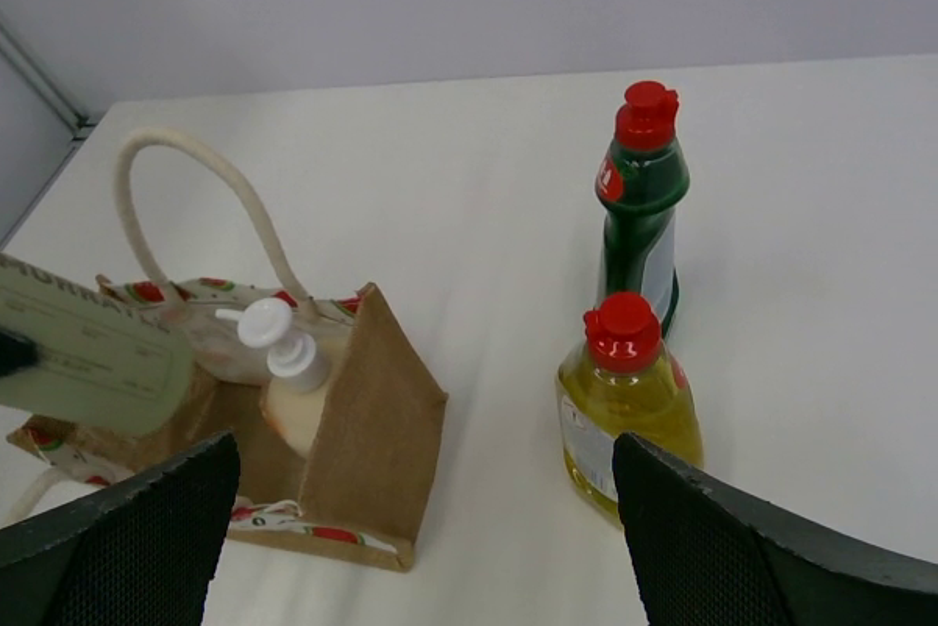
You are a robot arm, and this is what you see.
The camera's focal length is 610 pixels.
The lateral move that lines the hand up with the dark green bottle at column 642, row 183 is 113 mm to the right.
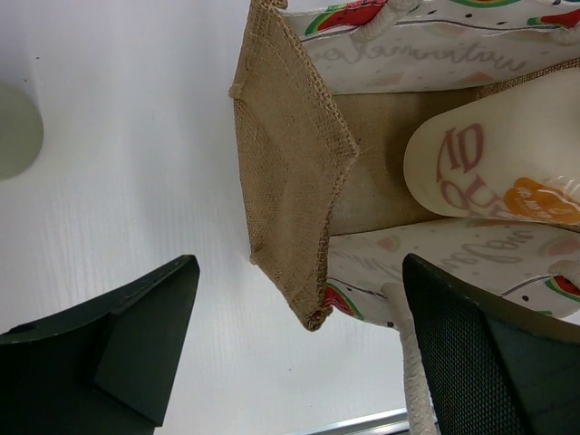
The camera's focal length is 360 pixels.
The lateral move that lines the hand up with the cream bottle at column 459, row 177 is 104 mm to the right.
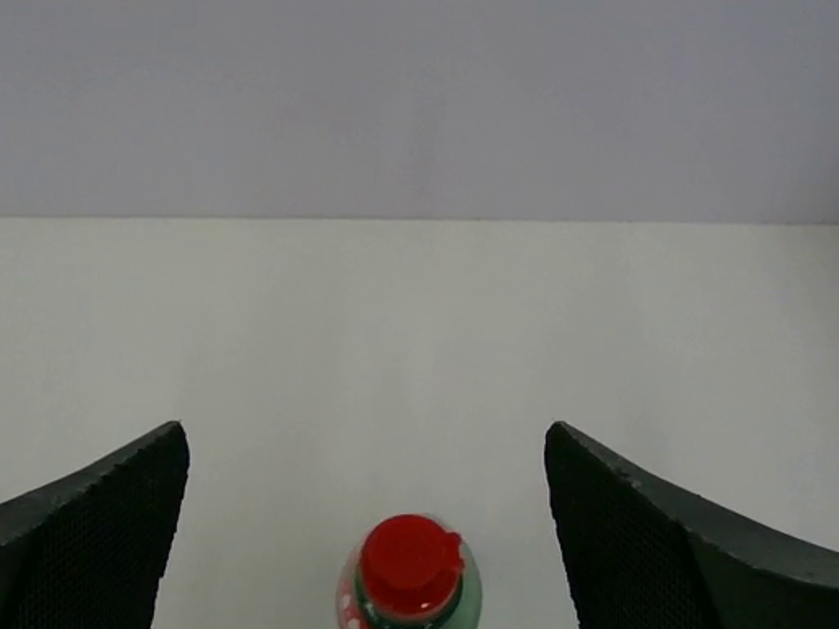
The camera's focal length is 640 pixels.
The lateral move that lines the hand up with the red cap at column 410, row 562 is 12 mm to the right.
